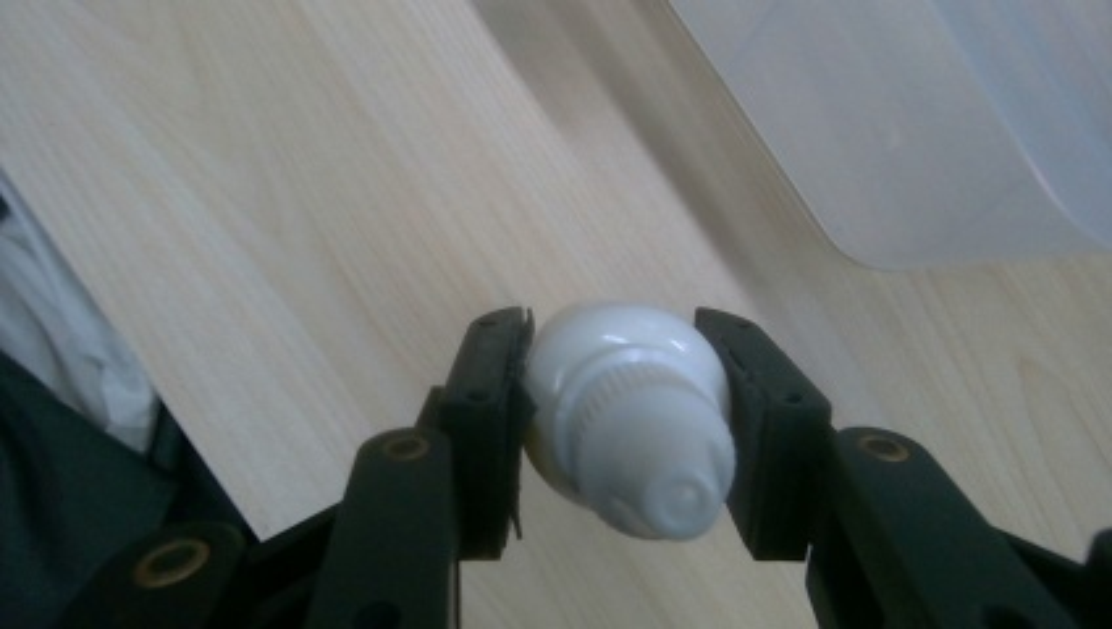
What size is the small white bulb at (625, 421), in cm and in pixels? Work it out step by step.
True span ≈ 2.7 cm
Edge pixels: (533, 421), (727, 421)
Apparent span = 727 - 533 = 194 px
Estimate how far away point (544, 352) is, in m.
0.09
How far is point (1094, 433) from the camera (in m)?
0.21
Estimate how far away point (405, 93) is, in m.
0.19
